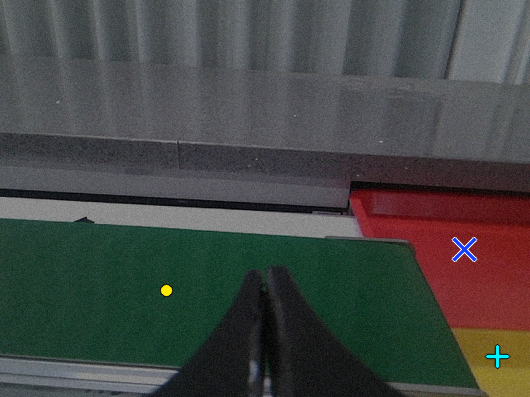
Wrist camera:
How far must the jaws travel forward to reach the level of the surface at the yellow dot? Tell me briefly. Approximately 5.9 inches.
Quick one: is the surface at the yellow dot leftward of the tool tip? yes
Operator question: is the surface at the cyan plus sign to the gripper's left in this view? no
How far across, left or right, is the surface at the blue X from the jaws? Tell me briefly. Maybe 9.2 inches to the right.
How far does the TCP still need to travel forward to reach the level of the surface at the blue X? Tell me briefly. Looks like 13.2 inches.
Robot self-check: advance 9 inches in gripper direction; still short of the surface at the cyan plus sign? no
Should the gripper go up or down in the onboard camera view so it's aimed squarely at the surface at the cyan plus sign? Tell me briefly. Nudge it down.
